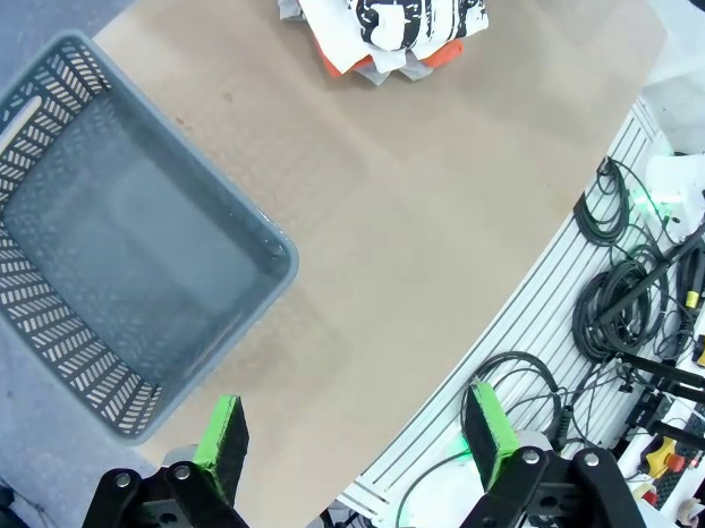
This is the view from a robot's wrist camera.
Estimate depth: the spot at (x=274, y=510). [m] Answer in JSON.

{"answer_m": 0.437}

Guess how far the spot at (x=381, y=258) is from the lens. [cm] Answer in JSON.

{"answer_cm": 45.5}

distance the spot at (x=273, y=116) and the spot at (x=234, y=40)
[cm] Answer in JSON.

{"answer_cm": 10.7}

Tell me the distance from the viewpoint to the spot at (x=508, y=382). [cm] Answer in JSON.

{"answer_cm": 66.5}

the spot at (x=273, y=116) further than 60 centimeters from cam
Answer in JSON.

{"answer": false}

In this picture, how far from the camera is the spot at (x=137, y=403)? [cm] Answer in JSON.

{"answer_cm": 34.1}

